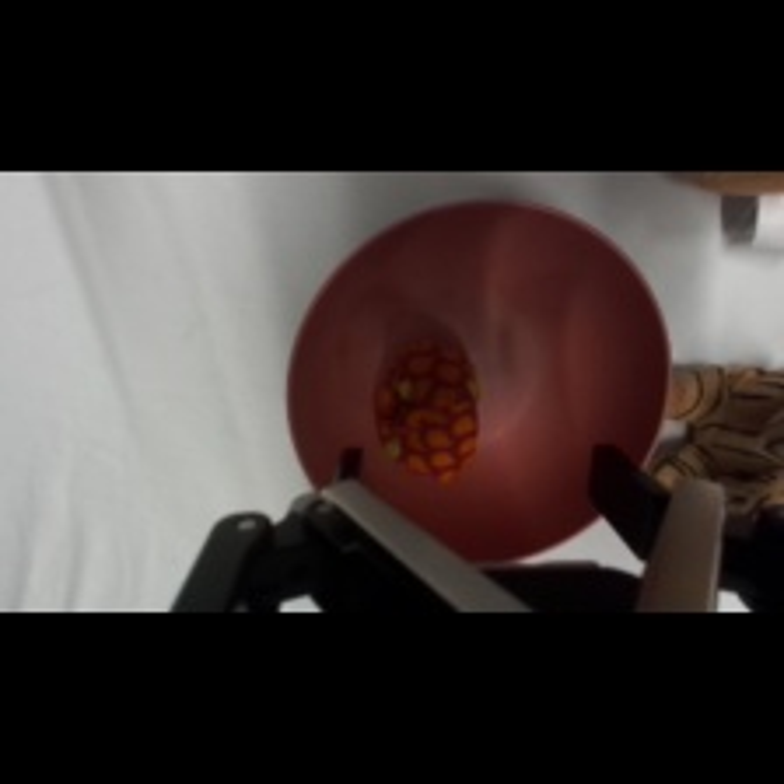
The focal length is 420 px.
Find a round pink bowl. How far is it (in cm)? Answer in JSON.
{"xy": [568, 344], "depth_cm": 23.1}
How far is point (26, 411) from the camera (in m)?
0.252
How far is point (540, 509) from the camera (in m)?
0.231
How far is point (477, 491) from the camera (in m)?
0.249
